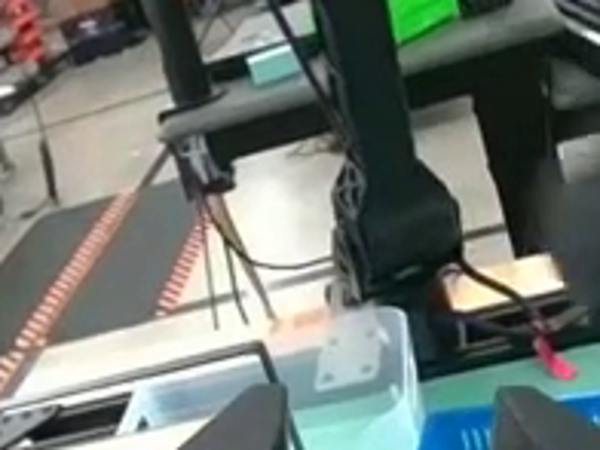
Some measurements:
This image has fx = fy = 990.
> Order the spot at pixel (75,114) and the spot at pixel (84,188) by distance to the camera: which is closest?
spot at pixel (84,188)
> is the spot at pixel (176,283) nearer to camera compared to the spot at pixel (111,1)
yes
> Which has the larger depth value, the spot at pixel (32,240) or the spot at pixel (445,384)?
spot at pixel (32,240)
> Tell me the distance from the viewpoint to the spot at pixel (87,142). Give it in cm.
513
